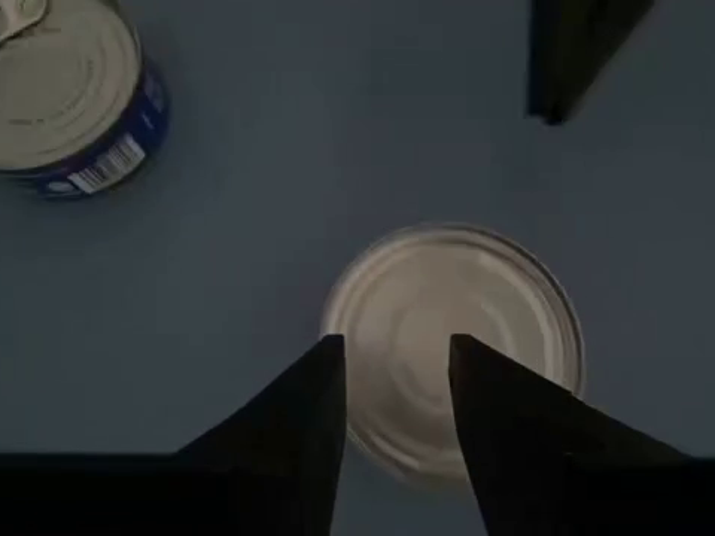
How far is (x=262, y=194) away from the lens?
7.94 inches

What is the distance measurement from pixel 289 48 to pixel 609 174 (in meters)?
0.152

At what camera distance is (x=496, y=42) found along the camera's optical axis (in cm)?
22.4

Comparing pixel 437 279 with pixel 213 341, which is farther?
pixel 213 341

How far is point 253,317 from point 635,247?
0.157 m

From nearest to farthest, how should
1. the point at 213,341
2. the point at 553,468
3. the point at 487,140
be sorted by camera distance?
1. the point at 553,468
2. the point at 213,341
3. the point at 487,140

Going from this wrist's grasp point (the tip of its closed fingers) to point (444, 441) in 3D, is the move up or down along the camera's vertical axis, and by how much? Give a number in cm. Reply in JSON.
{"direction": "down", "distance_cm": 3.4}

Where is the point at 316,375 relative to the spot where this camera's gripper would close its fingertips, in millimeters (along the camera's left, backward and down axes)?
(16, 29, -2)

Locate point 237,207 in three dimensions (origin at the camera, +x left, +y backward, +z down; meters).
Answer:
(0.050, -0.200, -0.025)

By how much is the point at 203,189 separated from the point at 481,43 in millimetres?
143

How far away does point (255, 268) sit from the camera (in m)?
0.193

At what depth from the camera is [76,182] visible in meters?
0.184

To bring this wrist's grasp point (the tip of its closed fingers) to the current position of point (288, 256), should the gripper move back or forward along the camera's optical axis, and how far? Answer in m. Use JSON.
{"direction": "forward", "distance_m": 0.086}

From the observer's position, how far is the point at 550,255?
0.646ft

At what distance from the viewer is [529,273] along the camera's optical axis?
0.538 ft

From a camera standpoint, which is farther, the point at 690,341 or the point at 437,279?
the point at 690,341

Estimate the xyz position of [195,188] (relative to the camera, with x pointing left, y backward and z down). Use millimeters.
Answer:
(68, -202, -33)

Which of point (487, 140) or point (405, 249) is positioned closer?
point (405, 249)

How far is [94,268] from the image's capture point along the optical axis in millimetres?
191

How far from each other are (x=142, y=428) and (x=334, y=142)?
0.450 feet

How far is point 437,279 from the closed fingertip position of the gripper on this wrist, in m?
0.058

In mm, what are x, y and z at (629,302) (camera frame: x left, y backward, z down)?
(-108, -193, 14)

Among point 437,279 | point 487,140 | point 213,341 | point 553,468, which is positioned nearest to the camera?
point 553,468

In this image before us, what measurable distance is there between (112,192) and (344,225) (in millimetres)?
99

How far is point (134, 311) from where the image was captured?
7.37 inches

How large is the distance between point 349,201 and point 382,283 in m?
0.053

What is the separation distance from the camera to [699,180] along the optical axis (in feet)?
0.680
